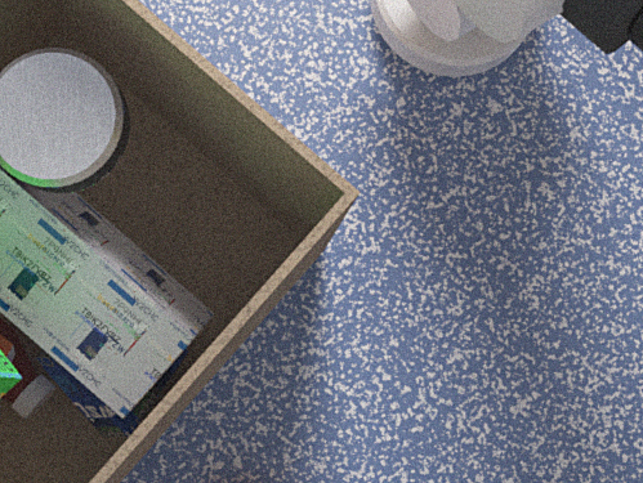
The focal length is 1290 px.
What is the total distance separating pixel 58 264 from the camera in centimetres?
79.3

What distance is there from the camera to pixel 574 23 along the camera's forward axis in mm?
638

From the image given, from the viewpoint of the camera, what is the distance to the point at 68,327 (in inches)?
31.42

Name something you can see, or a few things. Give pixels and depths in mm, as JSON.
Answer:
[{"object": "can", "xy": [56, 120], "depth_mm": 770}, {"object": "box", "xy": [45, 263], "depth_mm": 793}]

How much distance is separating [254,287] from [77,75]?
0.235 m

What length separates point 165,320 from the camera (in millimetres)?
791

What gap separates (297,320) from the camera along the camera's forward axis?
942 mm

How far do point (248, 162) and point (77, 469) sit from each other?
0.252 m

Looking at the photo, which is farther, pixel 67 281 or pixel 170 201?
pixel 170 201

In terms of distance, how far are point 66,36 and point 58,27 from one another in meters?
0.012

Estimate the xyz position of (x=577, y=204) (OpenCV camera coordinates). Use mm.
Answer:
(192, -28, 974)

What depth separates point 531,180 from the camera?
0.974 meters

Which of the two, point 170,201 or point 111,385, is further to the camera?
point 170,201

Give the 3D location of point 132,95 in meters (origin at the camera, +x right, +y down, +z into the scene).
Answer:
(-0.140, -0.108, 0.954)

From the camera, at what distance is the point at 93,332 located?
31.38 inches

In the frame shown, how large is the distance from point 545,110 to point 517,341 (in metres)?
0.178

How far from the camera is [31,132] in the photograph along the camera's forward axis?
769mm
